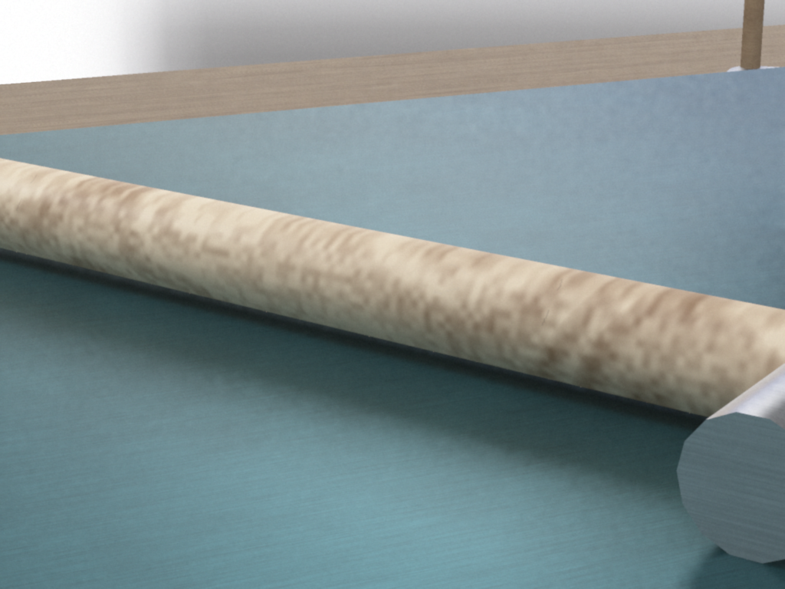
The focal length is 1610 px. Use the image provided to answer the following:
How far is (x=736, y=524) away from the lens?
275 millimetres

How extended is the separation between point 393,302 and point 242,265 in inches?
1.77

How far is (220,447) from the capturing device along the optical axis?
0.322 meters

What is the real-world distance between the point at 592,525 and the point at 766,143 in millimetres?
325

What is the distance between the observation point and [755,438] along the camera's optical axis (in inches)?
10.56

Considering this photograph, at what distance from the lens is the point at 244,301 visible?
1.292 ft

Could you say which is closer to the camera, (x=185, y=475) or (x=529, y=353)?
(x=185, y=475)

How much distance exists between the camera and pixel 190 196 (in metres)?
0.411

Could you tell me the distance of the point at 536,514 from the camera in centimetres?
29.2

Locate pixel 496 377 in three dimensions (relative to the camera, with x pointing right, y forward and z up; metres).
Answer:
(0.023, 0.358, -0.019)

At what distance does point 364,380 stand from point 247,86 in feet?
14.319

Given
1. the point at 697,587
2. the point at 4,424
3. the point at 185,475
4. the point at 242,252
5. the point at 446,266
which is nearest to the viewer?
the point at 697,587

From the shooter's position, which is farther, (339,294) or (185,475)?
(339,294)

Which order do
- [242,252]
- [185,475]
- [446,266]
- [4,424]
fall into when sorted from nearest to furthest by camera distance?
[185,475] → [4,424] → [446,266] → [242,252]

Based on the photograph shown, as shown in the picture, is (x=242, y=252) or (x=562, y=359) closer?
(x=562, y=359)

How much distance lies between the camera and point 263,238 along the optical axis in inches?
15.20

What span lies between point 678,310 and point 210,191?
22.8cm

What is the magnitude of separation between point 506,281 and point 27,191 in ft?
0.493

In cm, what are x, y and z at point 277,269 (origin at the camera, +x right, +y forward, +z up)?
(-2.7, 38.1, 0.6)

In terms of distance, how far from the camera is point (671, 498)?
0.980 ft

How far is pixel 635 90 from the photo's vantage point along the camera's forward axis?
67.9 cm

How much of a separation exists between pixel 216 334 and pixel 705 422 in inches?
5.86

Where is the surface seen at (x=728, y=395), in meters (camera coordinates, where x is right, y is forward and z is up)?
(0.066, 0.318, -0.020)
